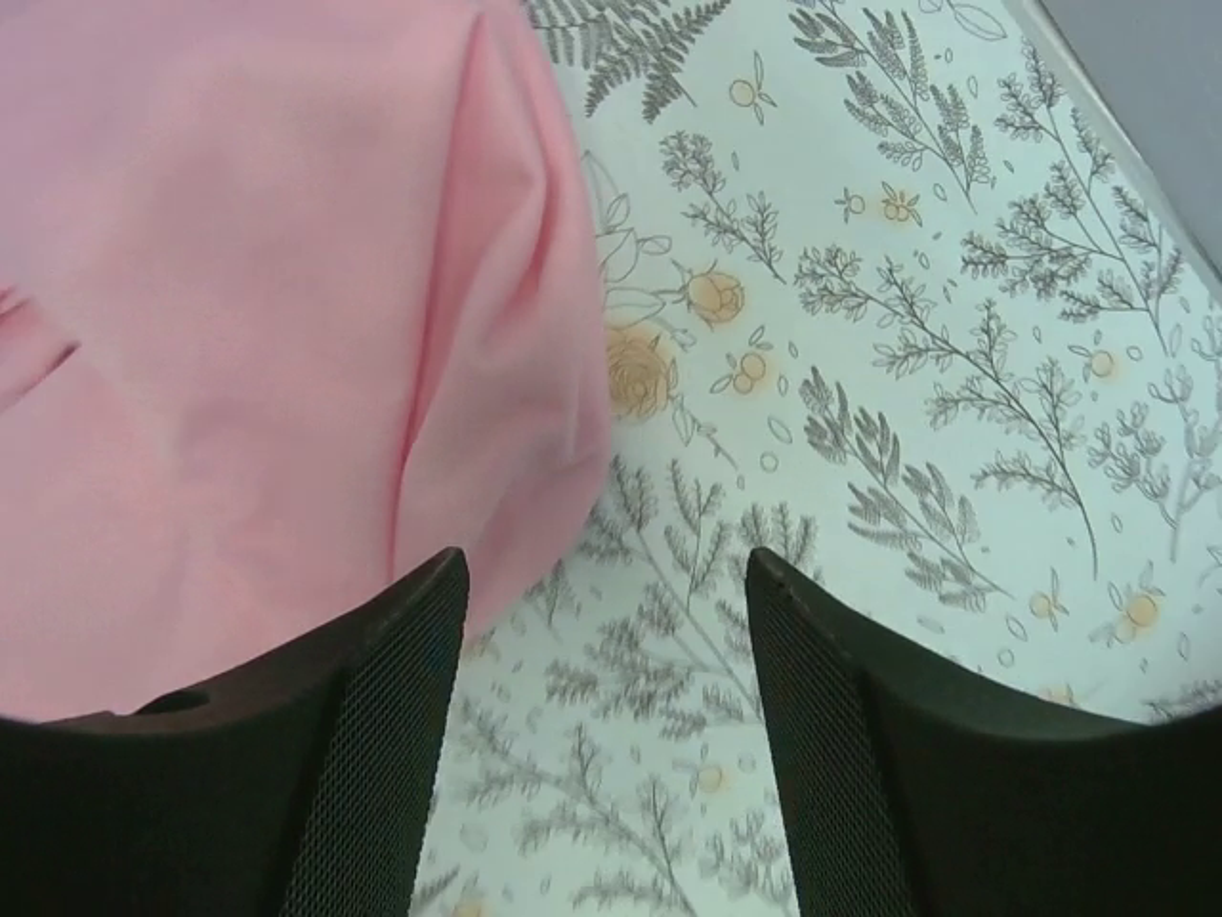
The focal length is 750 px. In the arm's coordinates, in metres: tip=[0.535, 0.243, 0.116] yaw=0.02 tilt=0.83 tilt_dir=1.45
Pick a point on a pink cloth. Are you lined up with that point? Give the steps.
Pink cloth: pixel (302, 344)
Going straight down, the gripper lands at: (565, 514)
Error right in the image ≈ -0.072 m
Error up in the image ≈ 0.049 m
Image right, in the arm's axes = (cos(yaw), sin(yaw)) = (cos(0.02), sin(0.02)) = (1.000, 0.020)
Image up, in the arm's axes = (-sin(yaw), cos(yaw)) = (-0.020, 1.000)
Move = error right × image right + error up × image up = -0.072 × (1.000, 0.020) + 0.049 × (-0.020, 1.000) = (-0.073, 0.048) m
New position = tip + move = (0.535, 0.243) + (-0.073, 0.048) = (0.462, 0.291) m
Length of the move = √((-0.073)² + 0.048²) = 0.087 m
Lined up (within 0.02 m)? 0.087 ≥ 0.02, so no
